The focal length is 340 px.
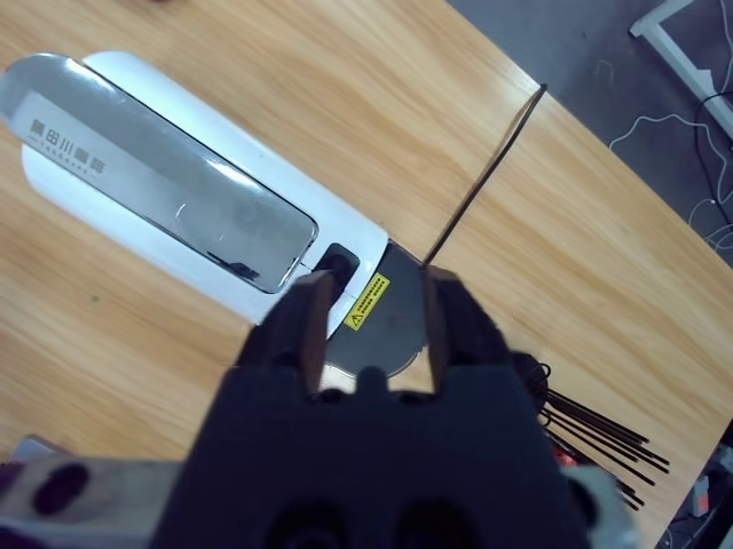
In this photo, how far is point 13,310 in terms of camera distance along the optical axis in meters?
0.35

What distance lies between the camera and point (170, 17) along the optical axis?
359mm

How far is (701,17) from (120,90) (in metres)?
2.22

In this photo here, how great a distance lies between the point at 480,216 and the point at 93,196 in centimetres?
39.1

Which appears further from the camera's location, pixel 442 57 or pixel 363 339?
pixel 442 57

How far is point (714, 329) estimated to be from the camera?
525 millimetres

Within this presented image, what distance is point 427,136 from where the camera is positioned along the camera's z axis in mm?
420

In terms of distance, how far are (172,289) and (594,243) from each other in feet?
1.79

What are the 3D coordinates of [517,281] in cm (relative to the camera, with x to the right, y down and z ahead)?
(19.1, -1.1, 45.7)

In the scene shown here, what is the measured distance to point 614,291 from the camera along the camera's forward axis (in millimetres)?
486

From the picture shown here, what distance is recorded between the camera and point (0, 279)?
348 millimetres

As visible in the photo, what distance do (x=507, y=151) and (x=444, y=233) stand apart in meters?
0.14

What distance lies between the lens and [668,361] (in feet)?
1.68

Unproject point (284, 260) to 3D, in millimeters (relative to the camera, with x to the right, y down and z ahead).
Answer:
(-50, -17, 188)

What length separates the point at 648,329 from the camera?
0.50m

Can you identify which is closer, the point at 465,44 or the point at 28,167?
the point at 28,167

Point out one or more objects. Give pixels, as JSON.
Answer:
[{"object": "yellow warning label", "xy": [367, 304]}]

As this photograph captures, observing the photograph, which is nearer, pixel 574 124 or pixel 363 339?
pixel 363 339
